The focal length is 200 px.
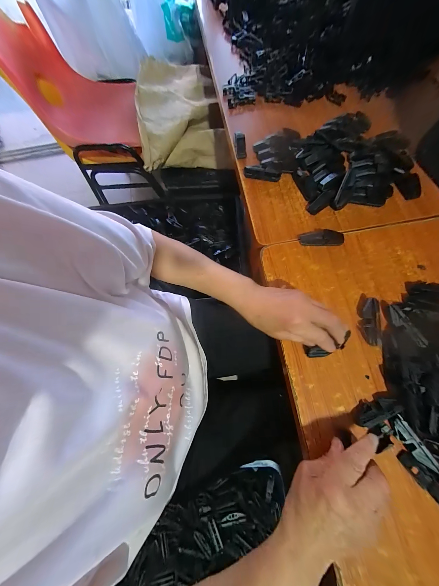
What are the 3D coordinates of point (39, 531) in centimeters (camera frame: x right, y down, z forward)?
(-11.8, 15.6, 12.9)

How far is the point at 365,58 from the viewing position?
18.73 inches

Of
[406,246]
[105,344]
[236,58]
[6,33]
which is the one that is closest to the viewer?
[105,344]

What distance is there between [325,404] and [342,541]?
13.0cm

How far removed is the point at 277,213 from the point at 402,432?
0.384 m

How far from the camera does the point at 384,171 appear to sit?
0.388 metres

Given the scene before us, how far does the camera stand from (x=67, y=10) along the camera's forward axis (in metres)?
0.620

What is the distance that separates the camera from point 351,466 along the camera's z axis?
8.78 inches

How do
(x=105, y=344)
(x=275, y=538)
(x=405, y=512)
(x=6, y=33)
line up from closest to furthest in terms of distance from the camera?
(x=105, y=344) < (x=275, y=538) < (x=405, y=512) < (x=6, y=33)

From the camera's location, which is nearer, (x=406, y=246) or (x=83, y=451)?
(x=83, y=451)

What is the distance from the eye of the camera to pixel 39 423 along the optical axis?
5.16 inches

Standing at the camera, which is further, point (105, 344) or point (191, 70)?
point (191, 70)

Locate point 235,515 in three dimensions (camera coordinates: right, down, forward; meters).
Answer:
(0.043, 0.600, 0.532)

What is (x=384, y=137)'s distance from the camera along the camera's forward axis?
412mm

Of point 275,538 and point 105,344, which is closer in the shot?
point 105,344

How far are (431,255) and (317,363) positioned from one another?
0.929ft

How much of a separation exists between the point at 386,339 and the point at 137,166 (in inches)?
37.36

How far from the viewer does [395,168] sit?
390 millimetres

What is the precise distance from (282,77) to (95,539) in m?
0.798

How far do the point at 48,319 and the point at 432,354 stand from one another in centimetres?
46.3

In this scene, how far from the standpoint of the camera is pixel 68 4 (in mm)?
604

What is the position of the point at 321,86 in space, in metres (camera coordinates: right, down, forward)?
(0.240, -0.487, 0.466)

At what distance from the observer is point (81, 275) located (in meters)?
0.200
